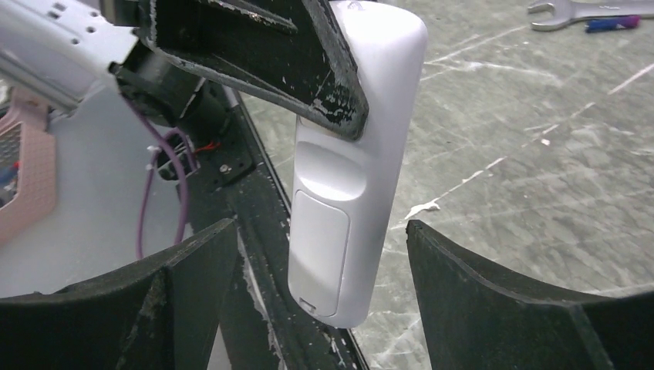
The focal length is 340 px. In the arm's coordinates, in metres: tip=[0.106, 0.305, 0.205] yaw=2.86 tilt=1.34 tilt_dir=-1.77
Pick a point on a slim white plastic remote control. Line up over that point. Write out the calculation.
Slim white plastic remote control: at (346, 169)
Spot straight below the gripper: (320, 225)
Gap right in the picture ≈ 0.022 m
Gap up in the picture ≈ 0.008 m
Picture right, in the arm's axes = (cos(yaw), sin(yaw)) = (cos(2.86), sin(2.86)) = (-0.961, 0.278)
Picture up, in the arm's axes = (-sin(yaw), cos(yaw)) = (-0.278, -0.961)
Move = gap right × picture right + gap up × picture up = 0.022 × (-0.961, 0.278) + 0.008 × (-0.278, -0.961) = (-0.023, -0.002) m
Target = tip + move = (0.106, 0.305) + (-0.023, -0.002) = (0.083, 0.303) m
Length of the move = √((-0.023)² + (-0.002)²) = 0.023 m
Lined up already (within 0.02 m)? 0.023 ≥ 0.02, so no
